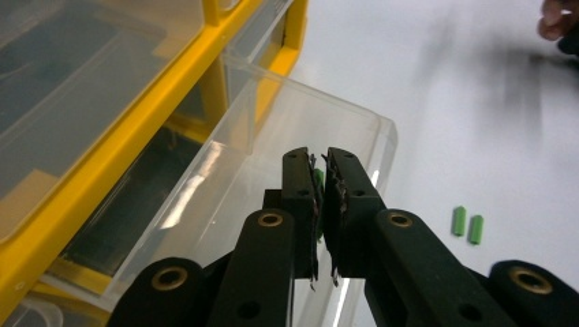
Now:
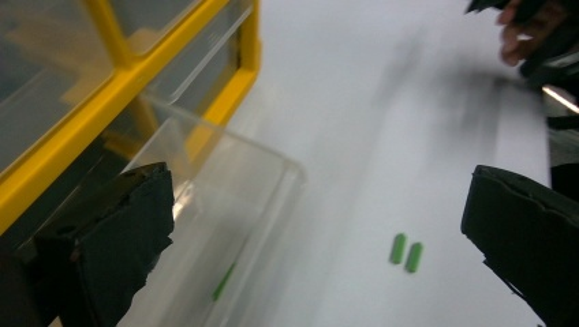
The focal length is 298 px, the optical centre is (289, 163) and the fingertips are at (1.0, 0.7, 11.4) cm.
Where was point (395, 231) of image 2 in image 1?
[453, 205]
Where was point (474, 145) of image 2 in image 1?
[520, 120]
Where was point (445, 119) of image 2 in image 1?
[488, 95]
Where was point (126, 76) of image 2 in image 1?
[213, 32]
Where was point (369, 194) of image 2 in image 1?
[422, 168]
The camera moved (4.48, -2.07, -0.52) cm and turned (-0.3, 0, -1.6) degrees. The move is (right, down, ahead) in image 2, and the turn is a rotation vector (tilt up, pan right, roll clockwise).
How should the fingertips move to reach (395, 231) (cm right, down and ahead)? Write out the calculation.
In image 1: (453, 205)
Lens distortion: small
Corrected for the turn = (453, 205) rotated by (0.3, 0, 1.6) degrees = (452, 208)
Disparity in x = 452 − 395 = 57 px
Pixels from centre = 452 − 289 = 163 px
Depth = (focal length × move right − pixels from centre × move ahead) ÷ disparity = (298 × 4.48 − 163 × (-0.52)) ÷ 57 = (1335.04 − (-84.76)) ÷ 57 = 1419.8 ÷ 57 = 24.9 cm
Right of the camera = (x − centre x) × depth ÷ focal length = (395 − 289) × 24.9 ÷ 298 = 8.9 cm
Down from the camera = (y − centre y) × depth ÷ focal length = (231 − 163) × 24.9 ÷ 298 = 5.7 cm
From the fingertips = (right, down, depth) − fingertips = (8.9, 5.7, 24.9) − (1.0, 0.7, 11.4) = (7.9, 5.0, 13.5) cm
Would the fingertips close on that exact spot? no
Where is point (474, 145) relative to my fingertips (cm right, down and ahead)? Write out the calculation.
In image 1: (520, 120)
Lens distortion: small
Corrected for the turn = (520, 120) rotated by (0.3, 0, 1.6) degrees = (521, 125)
Disparity in x = 521 − 474 = 47 px
Pixels from centre = 521 − 289 = 232 px
Depth = (focal length × move right − pixels from centre × move ahead) ÷ disparity = (298 × 4.48 − 232 × (-0.52)) ÷ 47 = (1335.04 − (-120.64)) ÷ 47 = 1455.68 ÷ 47 = 31.0 cm
Right of the camera ≈ 19.4 cm
Down from the camera ≈ -2.0 cm
From the fingertips = (right, down, depth) − fingertips = (19.4, -2.0, 31.0) − (1.0, 0.7, 11.4) = (18.4, -2.7, 19.6) cm
Would the fingertips close on that exact spot? no
